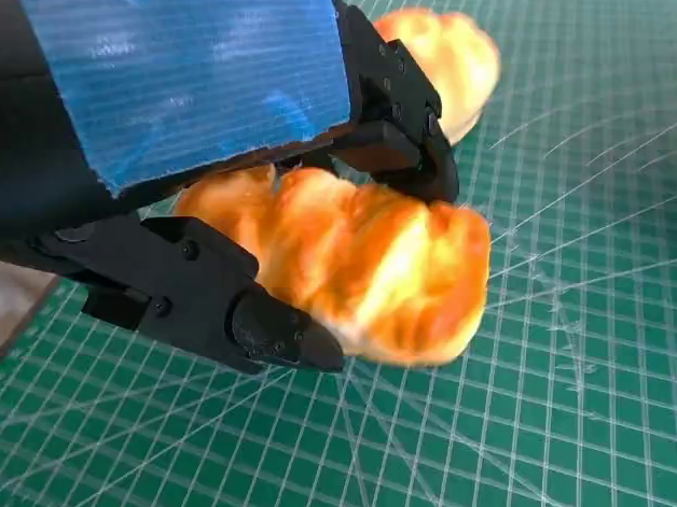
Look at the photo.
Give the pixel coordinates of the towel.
no towel visible
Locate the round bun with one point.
[451, 54]
